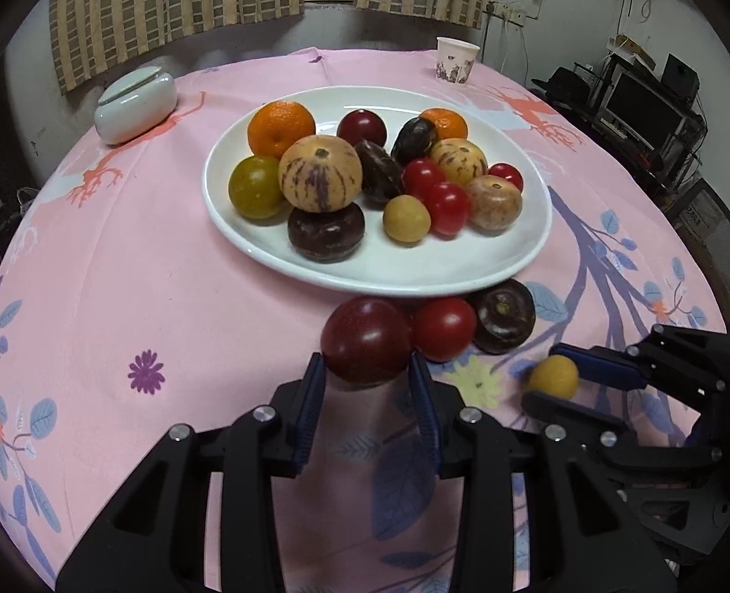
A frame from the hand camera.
[request] The point at <471, 192>: more than 30 cm from the lens or not? Reply YES or NO.
[reply] NO
[request] How far does the dark purple flat fruit at <504, 320> lie from the point of view of this shot in centimetres? Tell me briefly.
[reply] Depth: 13.4 cm.
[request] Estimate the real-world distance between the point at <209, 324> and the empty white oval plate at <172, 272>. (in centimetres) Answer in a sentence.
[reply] This photo doesn't show any empty white oval plate.
[request] Is the white oval plate at <507, 265> less than 19 cm out from the lens? Reply YES or NO.
[reply] YES
[request] Point to a dark red plum, then give the depth in centimetres.
[reply] <366, 340>, 10.9 cm
[request] From the camera, how far is the point at <233, 311> in centimetres? Answer in a sentence.
[reply] It's 14.4 cm away.
[request] Locate a red tomato and estimate the distance from the camera (centimetres).
[reply] <444, 329>, 12.4 cm
